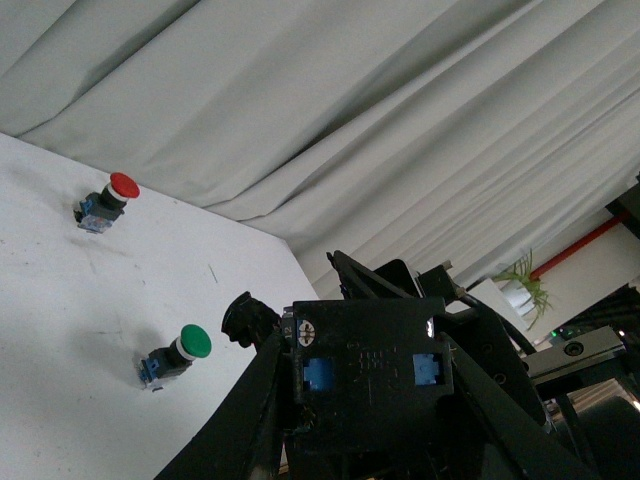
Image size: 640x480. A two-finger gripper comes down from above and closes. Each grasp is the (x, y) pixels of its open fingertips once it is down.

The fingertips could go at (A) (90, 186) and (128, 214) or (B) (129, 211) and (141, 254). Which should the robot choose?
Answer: A

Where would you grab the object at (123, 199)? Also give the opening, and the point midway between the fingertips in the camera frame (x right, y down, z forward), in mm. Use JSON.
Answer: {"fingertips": [[102, 177], [119, 221]], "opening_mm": 72, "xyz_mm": [-256, -57, 482]}

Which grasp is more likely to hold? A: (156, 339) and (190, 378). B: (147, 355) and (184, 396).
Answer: A

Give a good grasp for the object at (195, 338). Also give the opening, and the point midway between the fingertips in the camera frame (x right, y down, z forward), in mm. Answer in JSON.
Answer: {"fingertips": [[160, 331], [195, 377]], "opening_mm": 60, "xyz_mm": [-149, 114, 417]}

